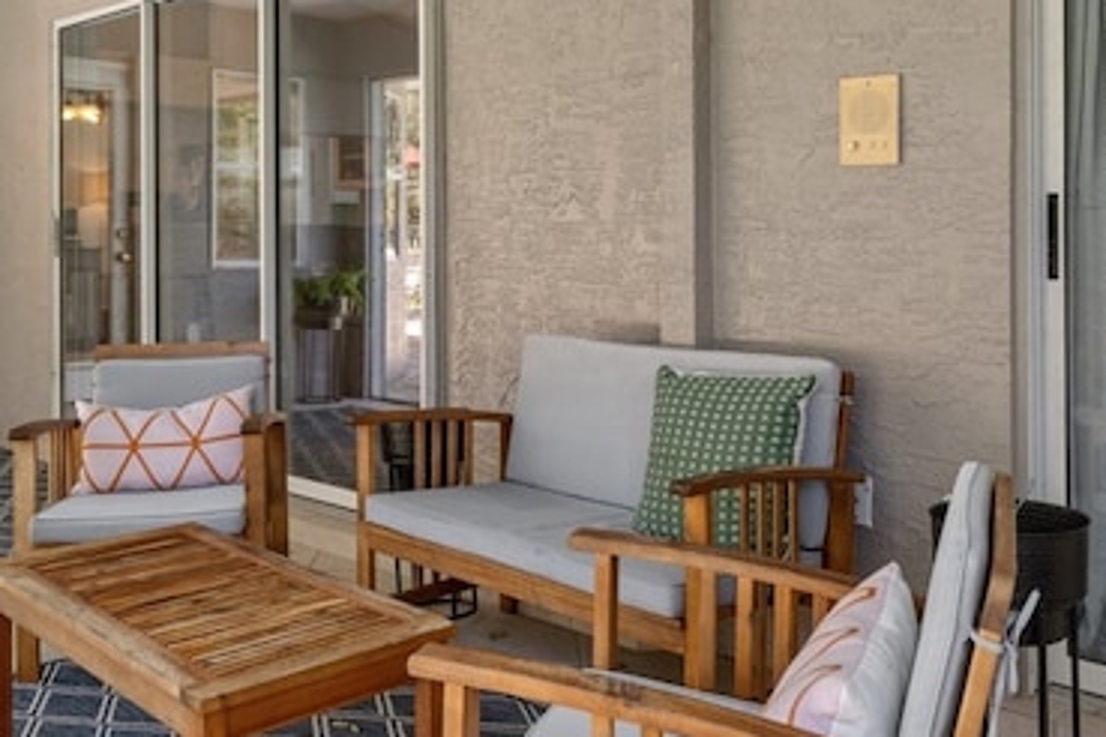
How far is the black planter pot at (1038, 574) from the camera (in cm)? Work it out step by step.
Edge pixels: (931, 544), (1088, 544)
True size ≈ 29.2 cm
Size in the image = 1088 - 931 = 157 px
Focal length ≈ 1150 px
Distance = focal length * true size / size in the image = 1150 * 29.2 / 157 = 213.9 cm
